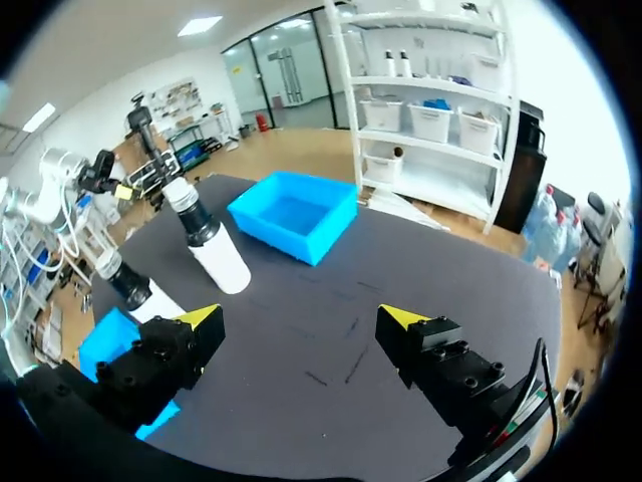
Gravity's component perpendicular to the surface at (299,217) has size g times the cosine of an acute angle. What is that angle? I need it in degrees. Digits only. 3
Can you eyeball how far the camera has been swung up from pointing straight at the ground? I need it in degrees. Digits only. 46
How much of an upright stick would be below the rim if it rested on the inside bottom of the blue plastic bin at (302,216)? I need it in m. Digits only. 0.069
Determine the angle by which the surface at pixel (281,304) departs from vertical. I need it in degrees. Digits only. 90
